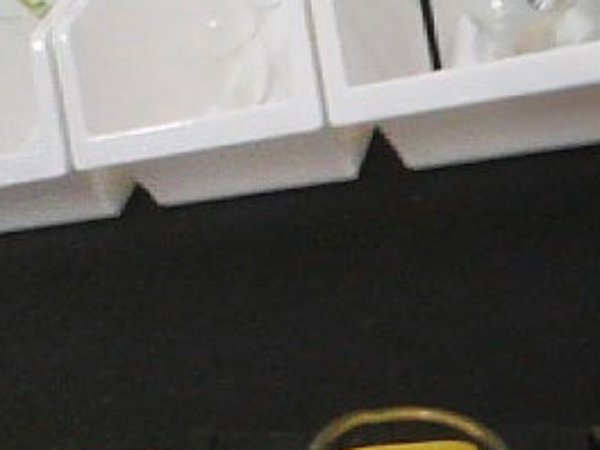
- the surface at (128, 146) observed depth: 59.5 cm
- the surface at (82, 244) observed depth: 66.5 cm
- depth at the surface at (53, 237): 68.6 cm
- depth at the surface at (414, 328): 48.6 cm
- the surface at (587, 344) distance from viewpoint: 43.4 cm
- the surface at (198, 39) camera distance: 69.4 cm
